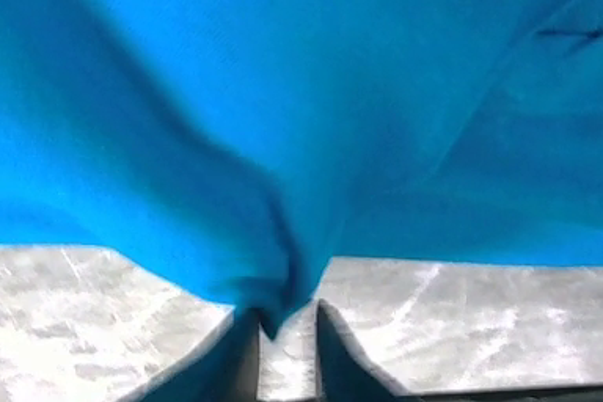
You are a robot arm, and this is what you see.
**how much to nudge the hand left or right for the fabric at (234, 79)
Give it in inches. Count right as positive.**
-0.3

**How far past the fingertips, in the pointing direction, is the fabric? Give it in inches.**
0.5

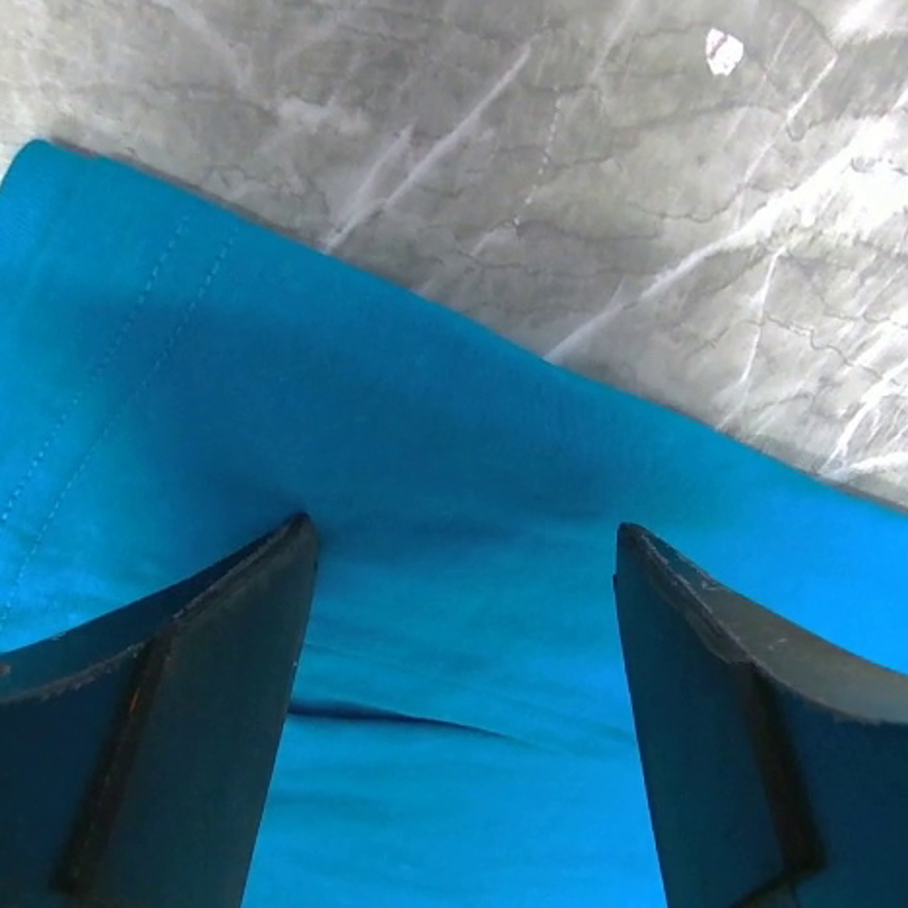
**how much to nudge the hand left or right for the wrinkled teal cloth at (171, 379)
Give it in inches. Positive means right.**
-1.9

**How far past the fingertips, in the pointing direction, is the wrinkled teal cloth? Give it in inches.**
0.4

